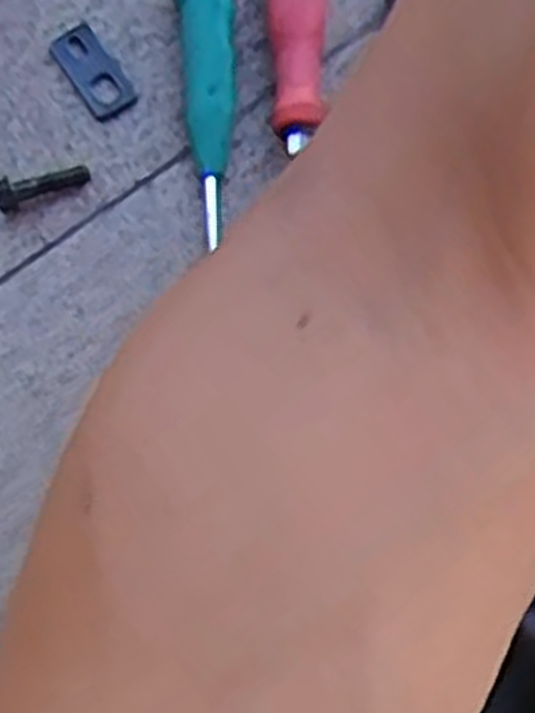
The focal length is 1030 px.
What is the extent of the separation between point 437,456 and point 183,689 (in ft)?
0.19

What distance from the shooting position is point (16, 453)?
1.659 feet

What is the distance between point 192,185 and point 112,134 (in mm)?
50

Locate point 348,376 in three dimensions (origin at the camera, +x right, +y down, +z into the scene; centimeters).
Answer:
(1.4, 0.4, 17.6)

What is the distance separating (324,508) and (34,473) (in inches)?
13.92

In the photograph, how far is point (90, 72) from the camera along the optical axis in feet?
1.83

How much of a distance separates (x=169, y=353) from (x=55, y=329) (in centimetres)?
34.4

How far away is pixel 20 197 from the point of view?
1.754 feet

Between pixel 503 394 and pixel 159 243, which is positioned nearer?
pixel 503 394

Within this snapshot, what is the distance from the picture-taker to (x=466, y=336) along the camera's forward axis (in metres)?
0.17

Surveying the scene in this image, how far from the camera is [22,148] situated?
545 millimetres

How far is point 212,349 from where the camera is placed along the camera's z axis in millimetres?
186

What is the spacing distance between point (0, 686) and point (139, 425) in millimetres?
59

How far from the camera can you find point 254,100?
21.86 inches

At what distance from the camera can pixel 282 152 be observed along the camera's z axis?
0.56 metres

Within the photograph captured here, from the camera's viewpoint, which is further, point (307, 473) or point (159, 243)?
point (159, 243)

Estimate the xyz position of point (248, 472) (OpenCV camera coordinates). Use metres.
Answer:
(-0.003, 0.020, 0.178)

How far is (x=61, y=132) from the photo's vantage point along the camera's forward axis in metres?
0.55

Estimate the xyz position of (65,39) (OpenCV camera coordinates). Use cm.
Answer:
(-10.7, -16.6, 56.1)

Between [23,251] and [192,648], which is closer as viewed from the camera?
[192,648]

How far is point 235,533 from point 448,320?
0.05 m
